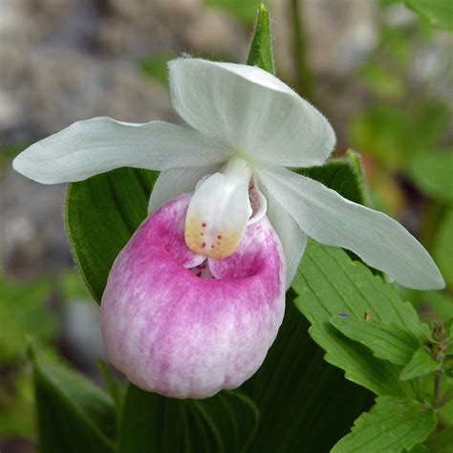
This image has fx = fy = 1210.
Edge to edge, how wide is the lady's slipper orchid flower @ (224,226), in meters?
0.091 meters
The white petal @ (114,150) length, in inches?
1.7 inches
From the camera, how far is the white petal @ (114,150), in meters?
0.256 meters
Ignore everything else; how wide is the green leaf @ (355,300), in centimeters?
1.9 centimeters
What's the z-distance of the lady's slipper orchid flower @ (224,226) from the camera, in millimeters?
255 millimeters
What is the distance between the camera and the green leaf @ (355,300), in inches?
9.8 inches
